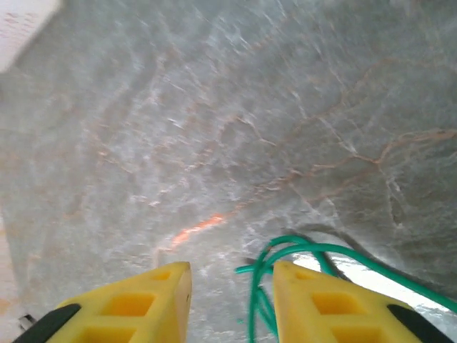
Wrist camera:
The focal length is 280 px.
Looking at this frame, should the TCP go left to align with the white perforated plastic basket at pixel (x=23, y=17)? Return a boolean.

true

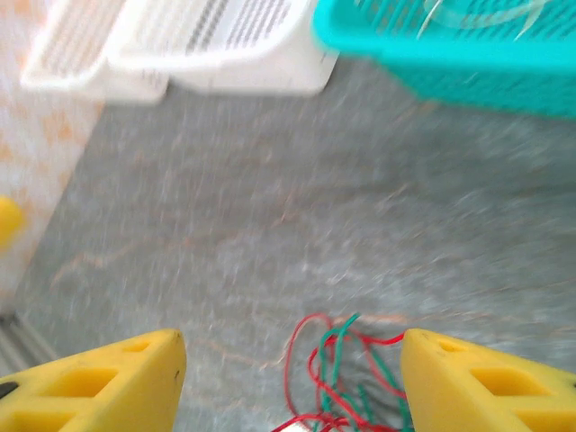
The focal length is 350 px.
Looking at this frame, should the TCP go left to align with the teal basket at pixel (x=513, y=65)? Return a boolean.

false

